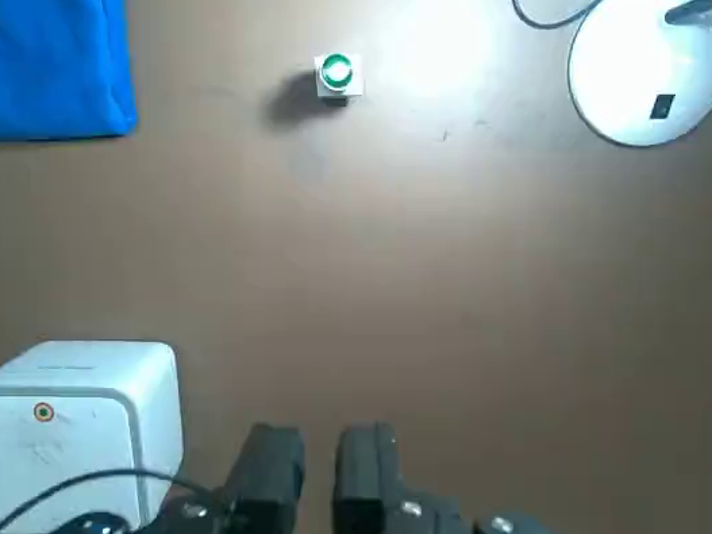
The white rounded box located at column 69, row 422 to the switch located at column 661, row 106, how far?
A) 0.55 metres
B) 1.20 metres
A
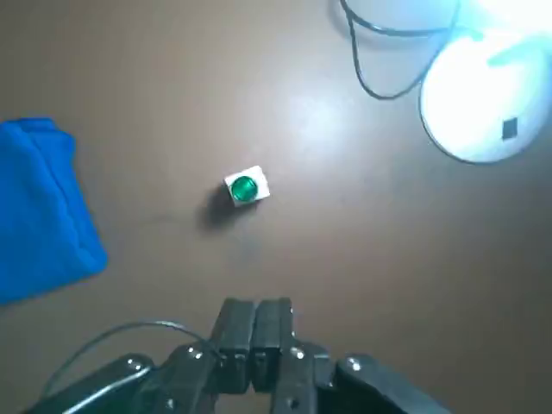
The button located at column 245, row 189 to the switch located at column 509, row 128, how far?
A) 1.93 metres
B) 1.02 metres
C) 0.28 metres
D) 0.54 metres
C
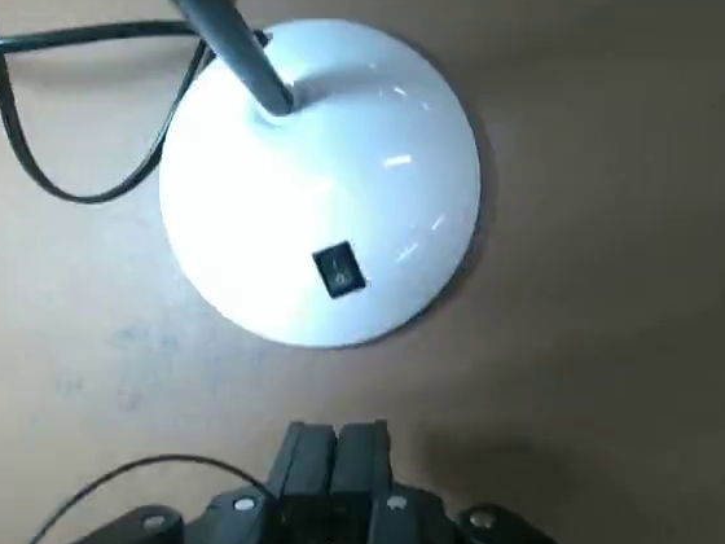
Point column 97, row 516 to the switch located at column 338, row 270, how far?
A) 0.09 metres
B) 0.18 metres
B
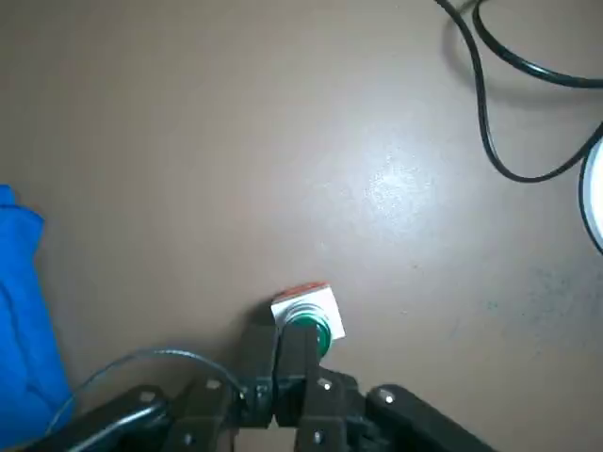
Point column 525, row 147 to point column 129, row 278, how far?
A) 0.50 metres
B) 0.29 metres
B
